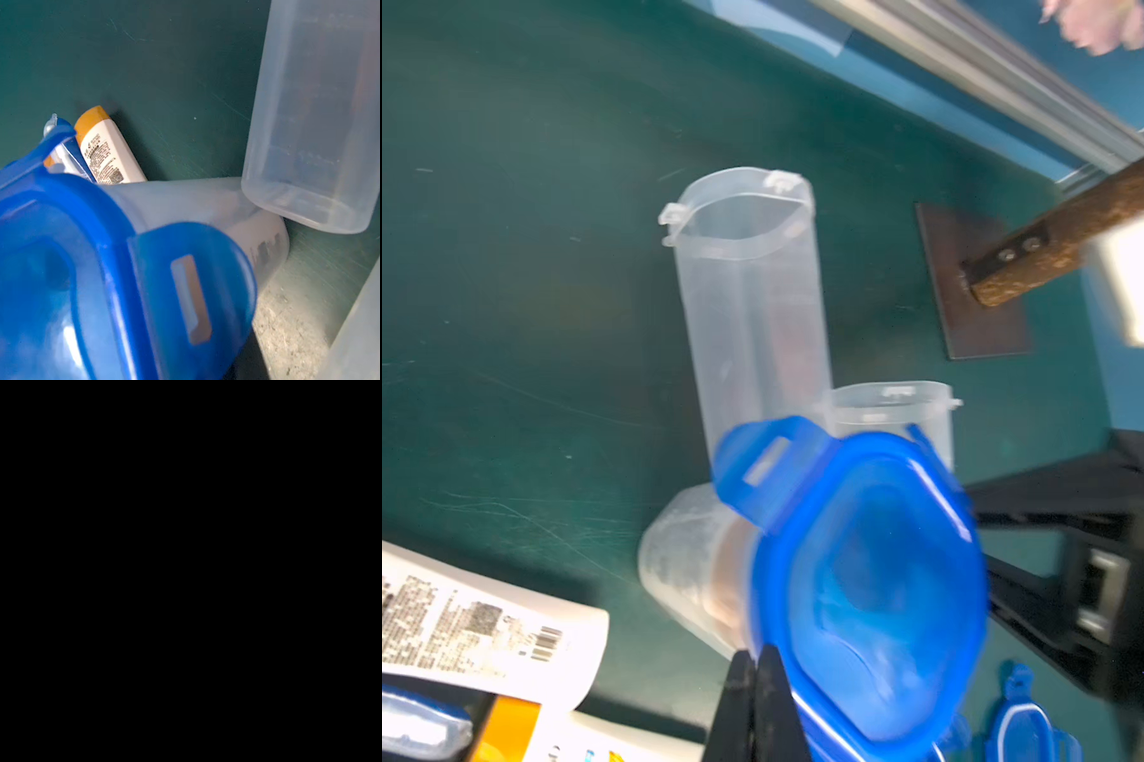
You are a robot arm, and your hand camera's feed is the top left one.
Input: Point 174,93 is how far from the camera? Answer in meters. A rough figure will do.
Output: 0.24
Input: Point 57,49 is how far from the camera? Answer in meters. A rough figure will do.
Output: 0.32
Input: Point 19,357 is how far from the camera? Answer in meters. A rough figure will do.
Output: 0.09
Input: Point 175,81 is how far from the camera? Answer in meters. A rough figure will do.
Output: 0.24
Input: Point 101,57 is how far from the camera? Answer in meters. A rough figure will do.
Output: 0.29
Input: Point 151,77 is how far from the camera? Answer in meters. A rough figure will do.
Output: 0.25
